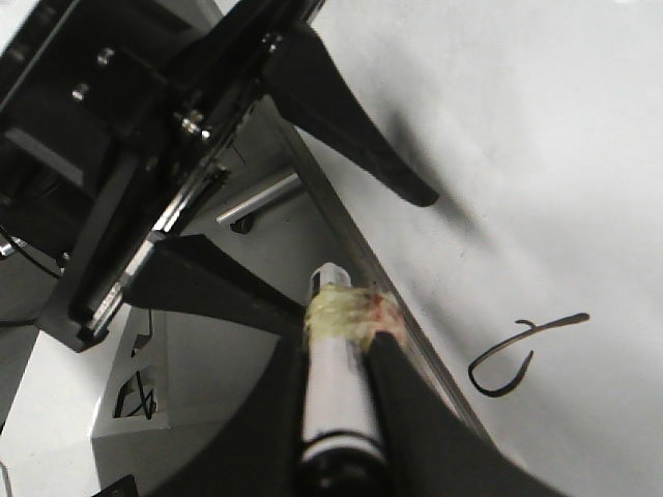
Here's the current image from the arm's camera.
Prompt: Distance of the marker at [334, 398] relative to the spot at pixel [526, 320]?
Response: 16.2 cm

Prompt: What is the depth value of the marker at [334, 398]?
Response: 8.4 cm

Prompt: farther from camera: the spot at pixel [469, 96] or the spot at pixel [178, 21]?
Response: the spot at pixel [469, 96]

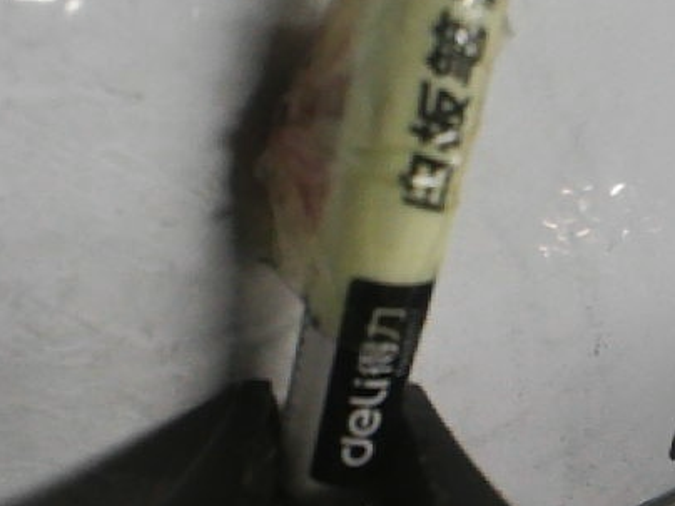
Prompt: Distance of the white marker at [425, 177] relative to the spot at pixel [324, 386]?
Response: 2.7 cm

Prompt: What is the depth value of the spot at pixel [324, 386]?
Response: 9.4 cm

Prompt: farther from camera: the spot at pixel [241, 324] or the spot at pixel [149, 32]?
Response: the spot at pixel [241, 324]

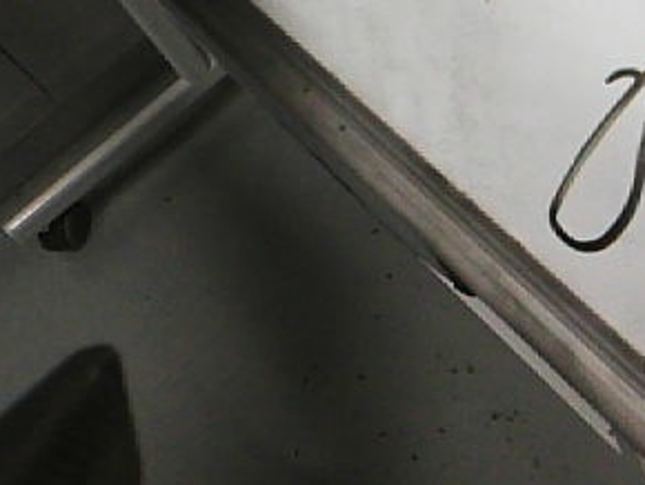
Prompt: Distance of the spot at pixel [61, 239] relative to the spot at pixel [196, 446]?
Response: 33.7 cm

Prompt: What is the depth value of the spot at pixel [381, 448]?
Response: 125.8 cm

